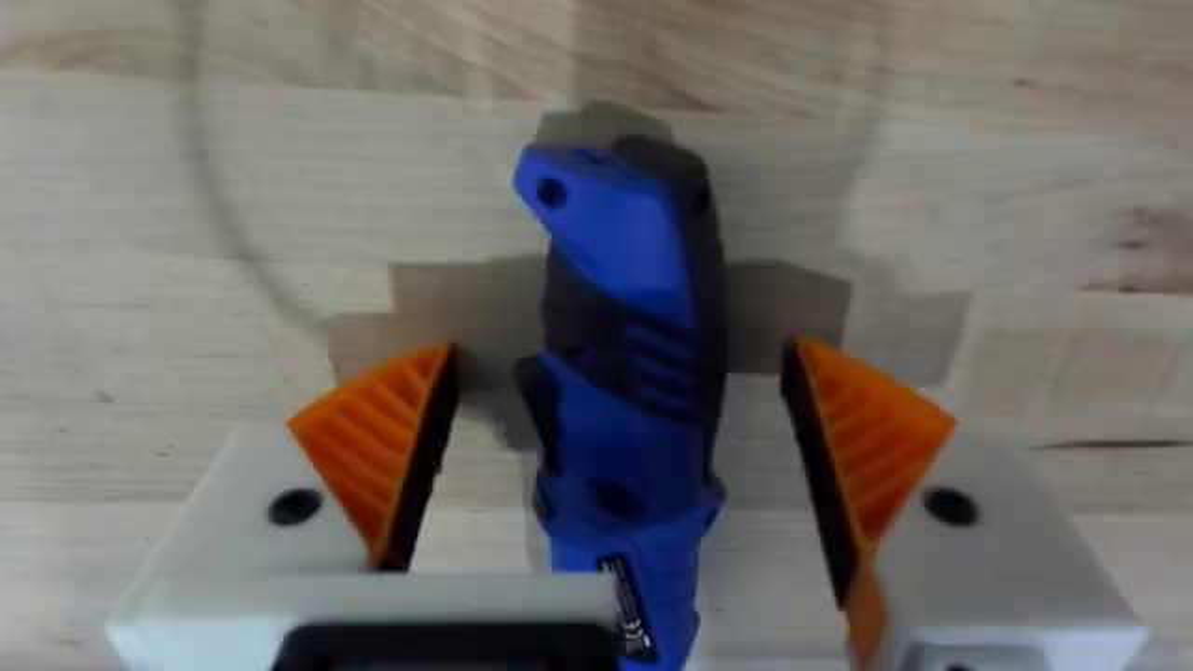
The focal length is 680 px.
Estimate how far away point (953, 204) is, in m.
0.184
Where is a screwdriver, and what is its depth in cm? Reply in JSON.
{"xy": [616, 280], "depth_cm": 15.1}
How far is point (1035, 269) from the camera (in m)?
0.196
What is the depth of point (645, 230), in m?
0.145
